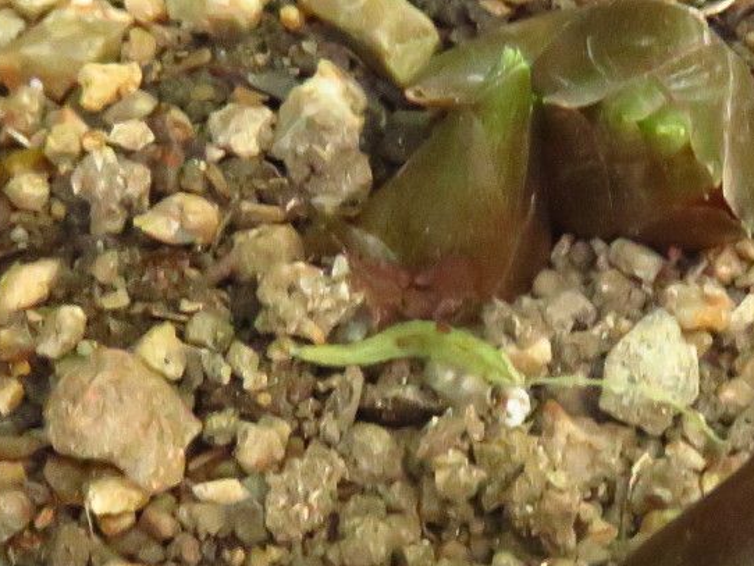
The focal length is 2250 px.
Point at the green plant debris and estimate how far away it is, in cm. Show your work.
Pixel: (468, 359)
Opposite edges: (297, 346), (721, 437)
Size in the image = sqrt((721 - 297)^2 + (437 - 346)^2) = 434 px
Actual size: about 4.5 cm
Distance = focal length * actual size / size in the image = 2250 * 4.5 / 434 = 23.3 cm
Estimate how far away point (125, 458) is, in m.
0.221
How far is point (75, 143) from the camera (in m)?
0.238
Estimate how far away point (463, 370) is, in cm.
23.3
